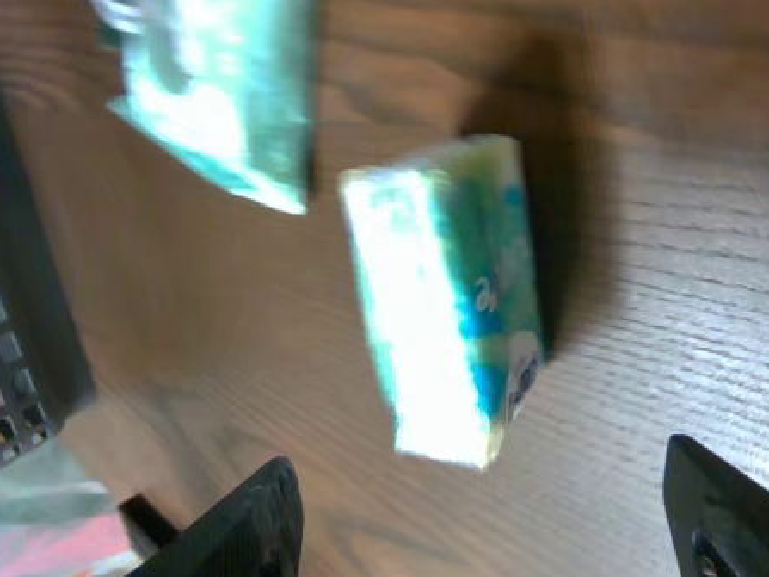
Relative to where the jaws point in the wrist view, the green packet at pixel (434,205) is 4 cm up.
Counting only the direction the gripper points, the green packet at pixel (434,205) is ahead of the jaw tips by 4 cm.
